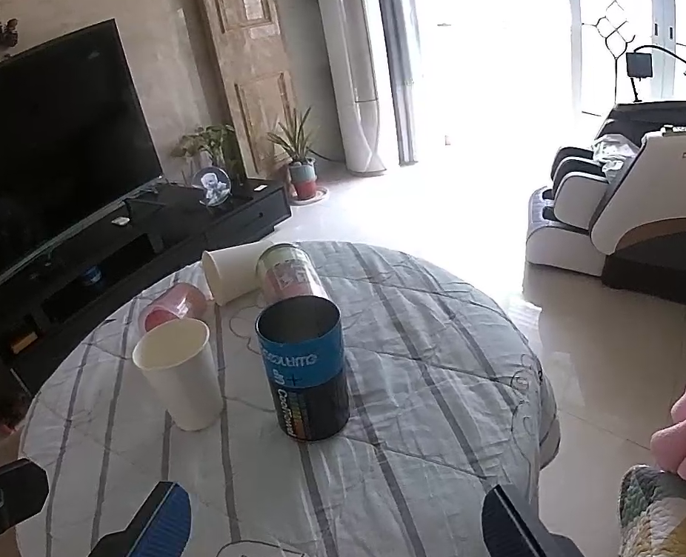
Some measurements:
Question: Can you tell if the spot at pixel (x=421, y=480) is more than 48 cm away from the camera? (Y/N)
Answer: N

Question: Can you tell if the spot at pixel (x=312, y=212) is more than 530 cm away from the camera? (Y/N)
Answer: N

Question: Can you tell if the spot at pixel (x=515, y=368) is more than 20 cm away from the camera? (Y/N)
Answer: Y

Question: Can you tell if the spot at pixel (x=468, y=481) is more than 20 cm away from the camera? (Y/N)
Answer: Y

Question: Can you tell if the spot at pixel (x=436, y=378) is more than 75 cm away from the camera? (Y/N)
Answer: N

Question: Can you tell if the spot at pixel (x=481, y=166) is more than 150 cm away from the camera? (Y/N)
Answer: Y

